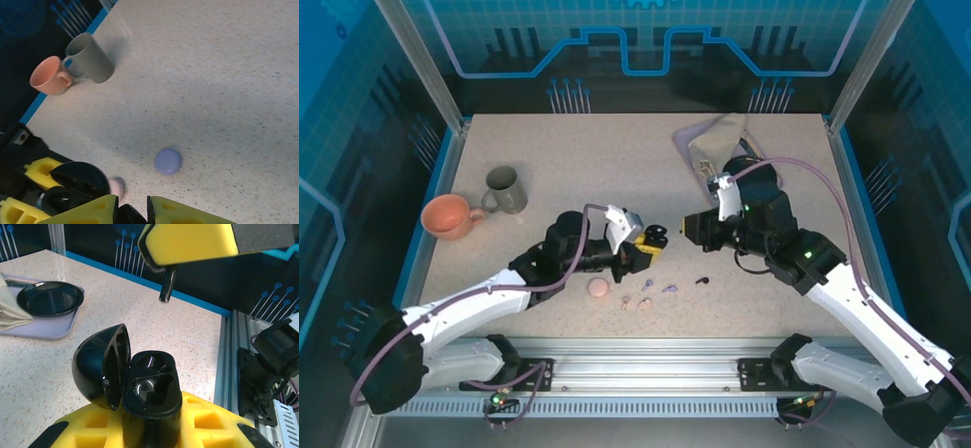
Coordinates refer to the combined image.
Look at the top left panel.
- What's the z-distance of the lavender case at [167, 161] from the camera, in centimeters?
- About 36.5 centimeters.
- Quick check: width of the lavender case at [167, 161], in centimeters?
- Roughly 4.9 centimeters.
